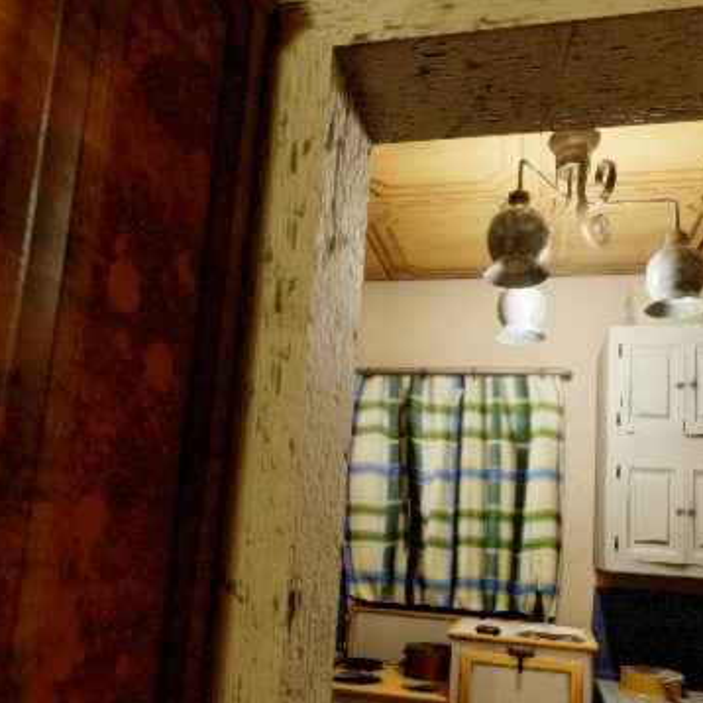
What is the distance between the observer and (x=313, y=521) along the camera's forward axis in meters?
0.85

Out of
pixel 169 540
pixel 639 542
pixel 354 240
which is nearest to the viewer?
pixel 169 540

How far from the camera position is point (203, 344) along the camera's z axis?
2.53ft

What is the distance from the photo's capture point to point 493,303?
3567mm

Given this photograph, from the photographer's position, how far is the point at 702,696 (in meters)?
2.53

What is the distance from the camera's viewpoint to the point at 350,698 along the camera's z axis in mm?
2547

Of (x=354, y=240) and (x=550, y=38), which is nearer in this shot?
(x=550, y=38)

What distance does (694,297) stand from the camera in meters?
2.03

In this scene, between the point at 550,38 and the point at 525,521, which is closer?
the point at 550,38

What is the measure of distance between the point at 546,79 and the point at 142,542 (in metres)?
0.84

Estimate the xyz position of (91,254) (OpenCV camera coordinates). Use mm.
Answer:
(-227, -79, 596)

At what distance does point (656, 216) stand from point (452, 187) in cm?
93

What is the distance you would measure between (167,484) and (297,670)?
315 mm

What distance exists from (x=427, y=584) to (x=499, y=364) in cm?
126

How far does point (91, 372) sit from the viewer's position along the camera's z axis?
0.58 meters

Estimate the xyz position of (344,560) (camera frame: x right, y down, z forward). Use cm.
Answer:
(-3, 115, 329)

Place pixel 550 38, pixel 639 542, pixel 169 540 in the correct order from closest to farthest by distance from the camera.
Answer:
pixel 169 540
pixel 550 38
pixel 639 542

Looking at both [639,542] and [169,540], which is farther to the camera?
[639,542]

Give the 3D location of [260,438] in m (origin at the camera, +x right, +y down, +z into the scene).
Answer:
(-0.12, 0.12, 0.82)

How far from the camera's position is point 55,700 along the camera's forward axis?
0.51m

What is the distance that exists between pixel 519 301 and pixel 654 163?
2.37 ft

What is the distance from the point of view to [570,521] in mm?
3094

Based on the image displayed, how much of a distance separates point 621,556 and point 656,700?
642 millimetres
